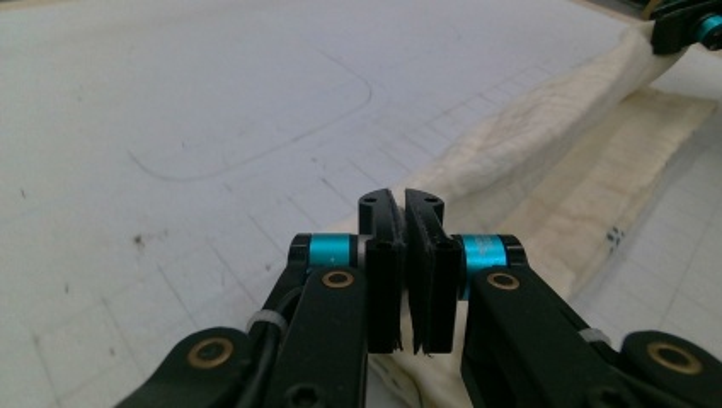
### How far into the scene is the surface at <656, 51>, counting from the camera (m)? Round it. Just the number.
0.23

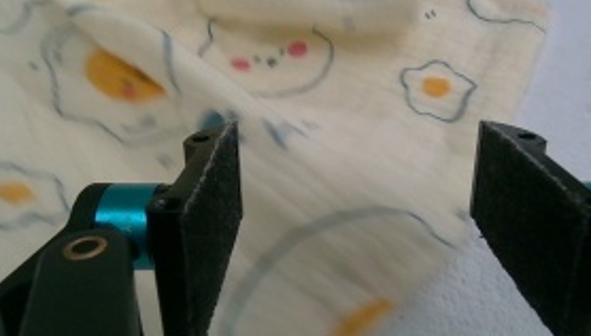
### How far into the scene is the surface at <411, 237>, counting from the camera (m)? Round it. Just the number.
0.14

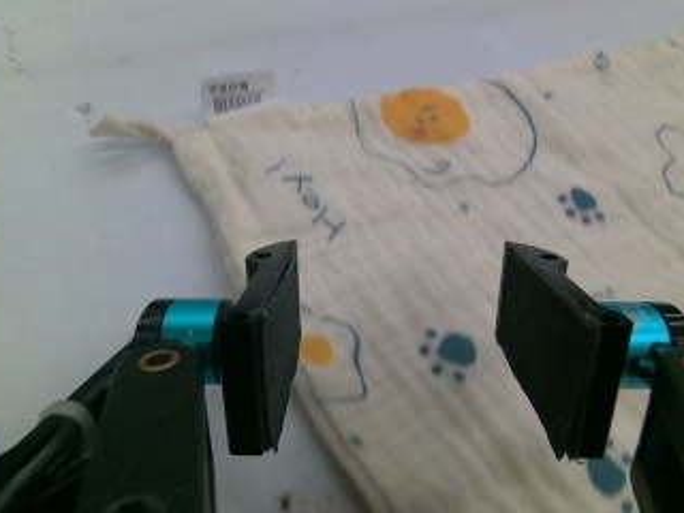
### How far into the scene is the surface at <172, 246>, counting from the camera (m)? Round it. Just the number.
0.15

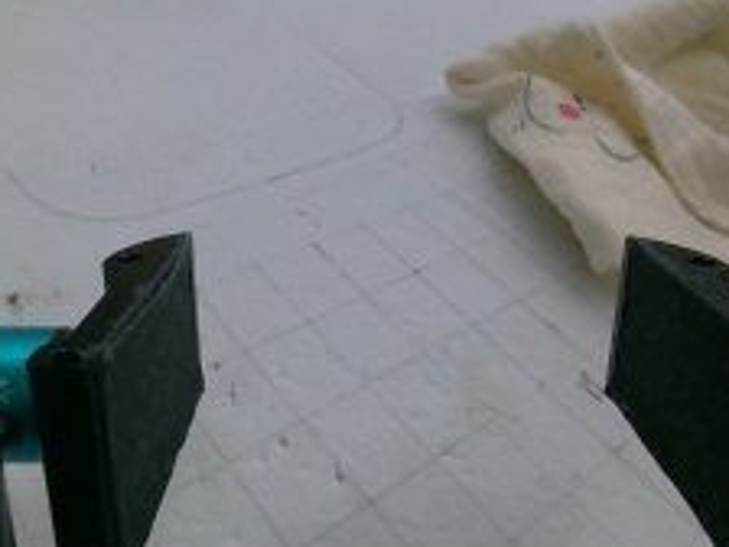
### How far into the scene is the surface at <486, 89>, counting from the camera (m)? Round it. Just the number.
0.27

